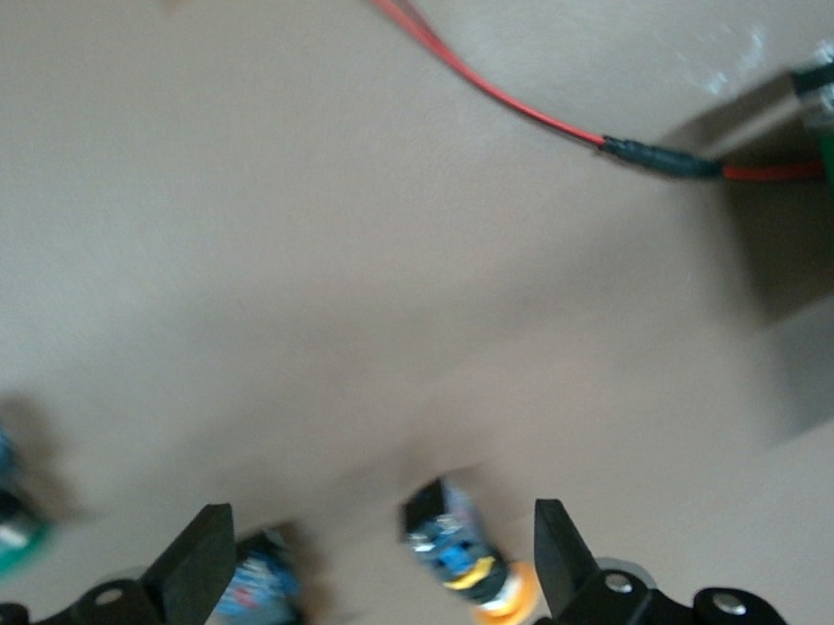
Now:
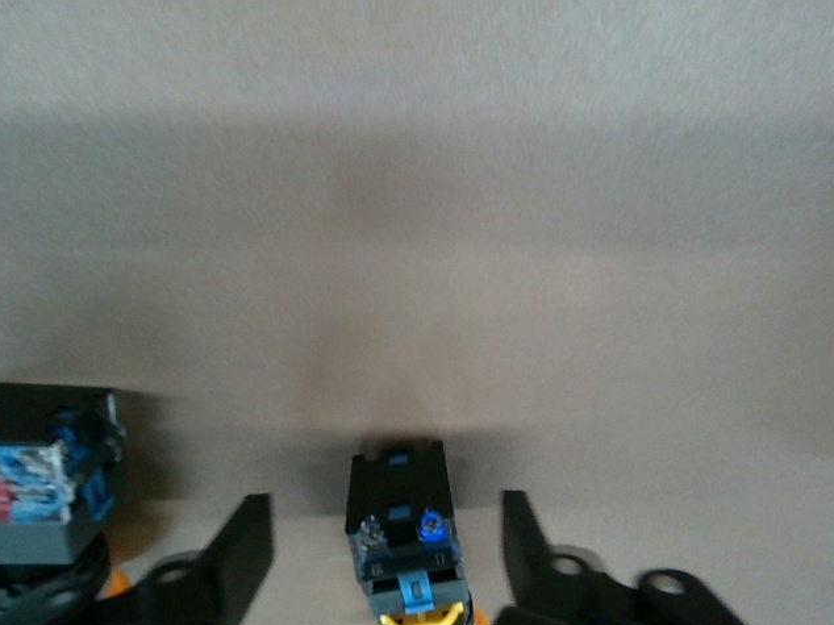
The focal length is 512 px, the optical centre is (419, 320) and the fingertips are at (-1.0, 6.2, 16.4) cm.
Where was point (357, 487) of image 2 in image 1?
[406, 518]
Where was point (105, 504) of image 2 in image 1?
[296, 585]
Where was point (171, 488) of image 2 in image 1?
[322, 567]
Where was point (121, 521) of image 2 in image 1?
[306, 591]
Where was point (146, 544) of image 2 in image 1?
[321, 601]
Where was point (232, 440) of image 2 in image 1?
[338, 526]
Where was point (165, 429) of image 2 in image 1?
[304, 535]
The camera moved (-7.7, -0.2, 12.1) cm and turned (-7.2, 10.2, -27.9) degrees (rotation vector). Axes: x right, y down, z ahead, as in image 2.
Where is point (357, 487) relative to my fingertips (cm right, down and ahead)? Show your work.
In image 1: (406, 518)
Lens distortion: small
With the camera's turn undone = (406, 518) rotated by (7.2, -10.2, 27.9) degrees = (242, 405)
Disparity in x = 242 - 357 = -115 px
Pixels from centre = 242 - 419 = -177 px
Depth = (focal length * move right - pixels from centre * move ahead) / disparity = (512 * (-7.7) - (-177) * 12.1) / (-115) = (-3942.4 - (-2141.7)) / (-115) = -1800.7 / (-115) = 15.7 cm
Right of the camera = (x - centre x) * depth / focal length = (357 - 419) * 15.7 / 512 = -1.9 cm
Down from the camera = (y - centre y) * depth / focal length = (487 - 320) * 15.7 / 512 = 5.1 cm
Offset = (right, down, depth) - fingertips = (-1.9, 5.1, 15.7) - (-1.0, 6.2, 16.4) = (-0.9, -1.1, -0.7) cm
Is that point where the fingertips would close? maybe
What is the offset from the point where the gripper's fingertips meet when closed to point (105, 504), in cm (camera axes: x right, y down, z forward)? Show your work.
In image 1: (296, 585)
Lens distortion: small
With the camera's turn undone = (296, 585) rotated by (7.2, -10.2, 27.9) degrees = (105, 417)
Disparity in y = 417 - 504 = -87 px
Pixels from centre = 417 - 320 = 97 px
Depth = (focal length * move down - pixels from centre * move ahead) / disparity = (512 * (-0.2) - 97 * 12.1) / (-87) = (-102.4 - 1173.7) / (-87) = -1276.1 / (-87) = 14.7 cm
Right of the camera ≈ -9.2 cm
Down from the camera ≈ 5.3 cm
Offset = (right, down, depth) - fingertips = (-9.2, 5.3, 14.7) - (-1.0, 6.2, 16.4) = (-8.2, -0.9, -1.7) cm
Is that point where the fingertips would close? no
